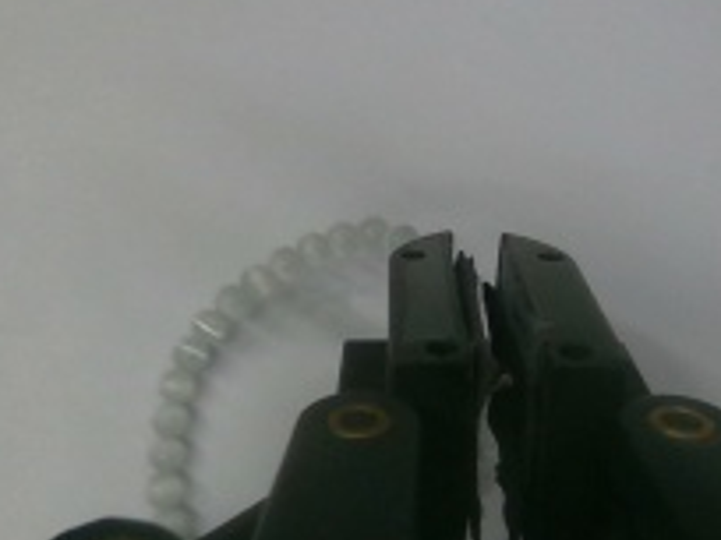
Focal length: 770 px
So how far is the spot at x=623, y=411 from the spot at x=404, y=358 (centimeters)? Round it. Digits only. 2
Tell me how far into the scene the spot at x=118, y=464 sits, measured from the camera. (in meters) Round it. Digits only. 0.13
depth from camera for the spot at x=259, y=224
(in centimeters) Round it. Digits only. 15
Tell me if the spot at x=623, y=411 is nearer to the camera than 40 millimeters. no
